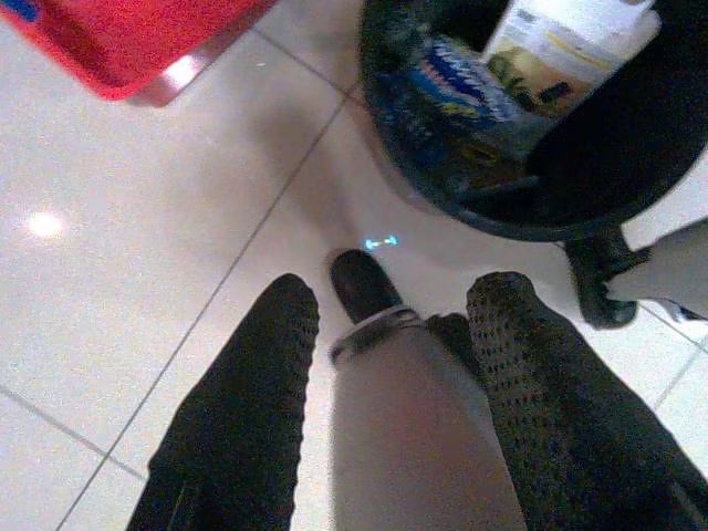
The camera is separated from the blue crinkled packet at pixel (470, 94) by 47 centimetres.
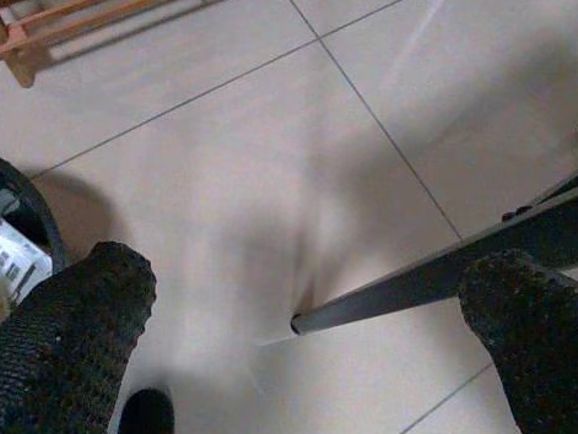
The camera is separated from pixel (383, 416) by 66 centimetres.
